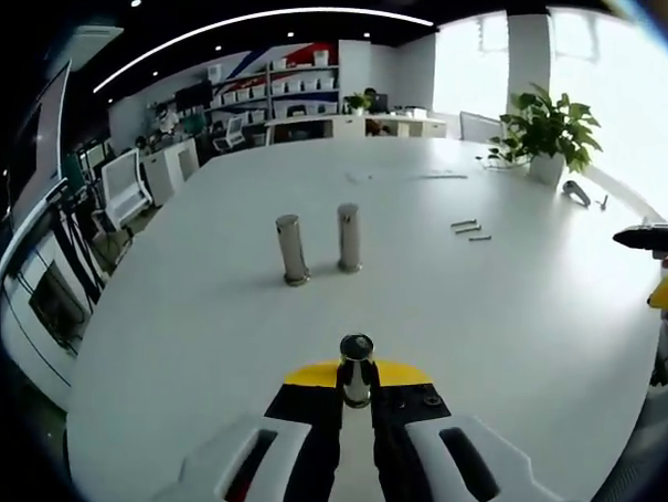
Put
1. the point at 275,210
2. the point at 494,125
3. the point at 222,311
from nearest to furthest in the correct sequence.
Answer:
the point at 222,311 < the point at 275,210 < the point at 494,125

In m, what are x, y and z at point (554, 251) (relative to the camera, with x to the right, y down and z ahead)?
(0.331, -0.003, 0.235)

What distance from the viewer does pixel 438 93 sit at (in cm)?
300.9

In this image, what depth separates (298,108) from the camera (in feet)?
13.488

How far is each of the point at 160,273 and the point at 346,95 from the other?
507.9cm

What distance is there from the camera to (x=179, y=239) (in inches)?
12.12

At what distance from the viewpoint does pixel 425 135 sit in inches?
102.67

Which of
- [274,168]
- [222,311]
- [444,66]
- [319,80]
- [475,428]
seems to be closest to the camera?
[475,428]

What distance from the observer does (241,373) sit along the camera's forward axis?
146 mm

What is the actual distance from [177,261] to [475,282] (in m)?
0.359

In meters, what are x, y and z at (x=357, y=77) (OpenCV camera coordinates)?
(0.398, -3.647, 3.925)

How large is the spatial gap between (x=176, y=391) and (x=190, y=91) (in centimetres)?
397.6

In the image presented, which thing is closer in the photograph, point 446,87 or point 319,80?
point 446,87

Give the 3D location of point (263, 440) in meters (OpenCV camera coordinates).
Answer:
(-0.023, 0.057, 0.051)

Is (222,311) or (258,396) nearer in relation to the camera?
(258,396)

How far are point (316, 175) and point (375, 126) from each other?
3.319 m

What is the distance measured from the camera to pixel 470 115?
3.961ft

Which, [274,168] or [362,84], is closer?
[274,168]

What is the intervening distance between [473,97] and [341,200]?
348.5 cm

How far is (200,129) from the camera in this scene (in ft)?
9.628

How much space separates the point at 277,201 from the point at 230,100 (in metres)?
5.050

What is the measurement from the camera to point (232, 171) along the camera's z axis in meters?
0.590

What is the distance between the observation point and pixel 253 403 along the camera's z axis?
0.127 meters
